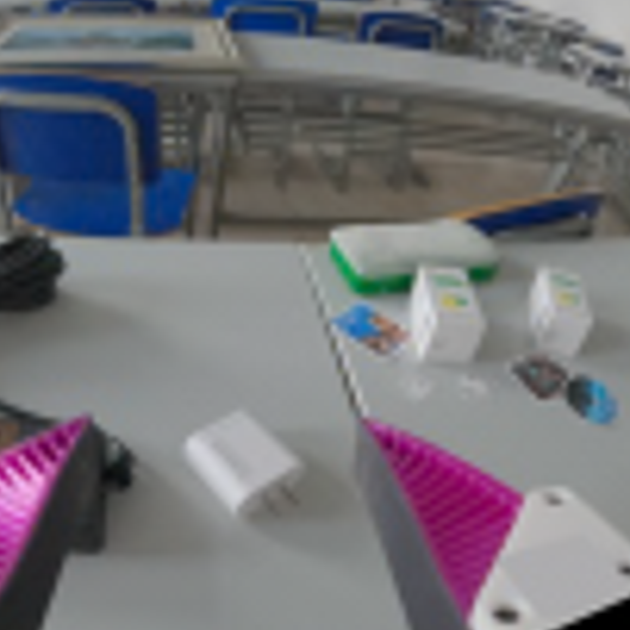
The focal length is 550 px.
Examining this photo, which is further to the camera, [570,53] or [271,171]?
[570,53]

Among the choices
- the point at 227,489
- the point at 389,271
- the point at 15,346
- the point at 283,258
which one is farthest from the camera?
the point at 283,258

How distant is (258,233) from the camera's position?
193.8cm

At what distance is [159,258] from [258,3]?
155.3 cm

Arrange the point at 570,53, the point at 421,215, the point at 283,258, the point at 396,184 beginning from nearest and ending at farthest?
the point at 283,258, the point at 421,215, the point at 396,184, the point at 570,53

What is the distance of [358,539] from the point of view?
0.992 ft

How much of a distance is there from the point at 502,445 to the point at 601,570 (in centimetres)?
30.9

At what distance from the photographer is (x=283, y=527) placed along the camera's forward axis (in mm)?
301

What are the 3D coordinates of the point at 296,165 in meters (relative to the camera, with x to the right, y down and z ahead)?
(-0.078, -0.686, 2.454)

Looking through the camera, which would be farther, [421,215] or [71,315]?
[421,215]

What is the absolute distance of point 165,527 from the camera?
0.934ft

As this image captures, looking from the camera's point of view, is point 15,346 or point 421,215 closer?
point 15,346

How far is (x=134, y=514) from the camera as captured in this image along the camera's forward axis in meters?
0.286

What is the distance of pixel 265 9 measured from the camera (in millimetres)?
1640

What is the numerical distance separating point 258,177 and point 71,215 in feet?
4.233

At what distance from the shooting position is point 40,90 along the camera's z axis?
2.463ft

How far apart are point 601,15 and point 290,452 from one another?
4.801m

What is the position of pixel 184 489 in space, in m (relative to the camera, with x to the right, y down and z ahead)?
(-0.074, 0.106, 0.307)

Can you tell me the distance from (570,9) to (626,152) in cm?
188.0

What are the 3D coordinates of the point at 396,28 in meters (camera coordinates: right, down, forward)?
(0.333, -1.037, 1.809)

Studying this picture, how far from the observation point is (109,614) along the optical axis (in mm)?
235

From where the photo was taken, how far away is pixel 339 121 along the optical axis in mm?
2120

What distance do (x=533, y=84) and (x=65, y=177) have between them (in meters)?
1.231
